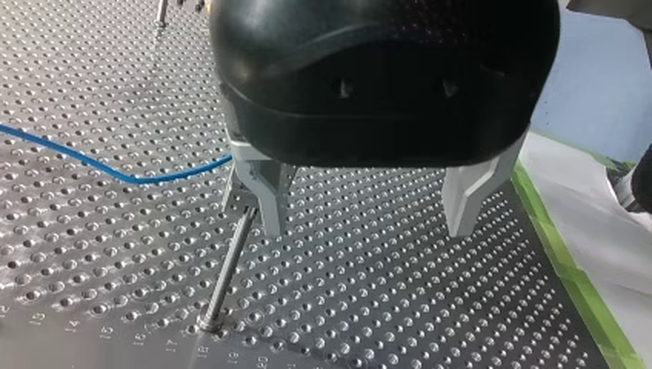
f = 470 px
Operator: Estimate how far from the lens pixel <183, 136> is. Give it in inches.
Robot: Approx. 19.2 inches
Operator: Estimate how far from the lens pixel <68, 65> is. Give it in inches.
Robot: Approx. 20.1 inches
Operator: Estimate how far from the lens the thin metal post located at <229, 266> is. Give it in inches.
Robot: Approx. 11.6 inches
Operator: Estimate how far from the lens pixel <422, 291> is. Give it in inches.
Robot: Approx. 17.2 inches
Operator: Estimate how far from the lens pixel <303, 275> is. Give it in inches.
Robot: Approx. 15.5 inches
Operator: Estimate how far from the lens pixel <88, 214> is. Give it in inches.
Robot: Approx. 14.2 inches
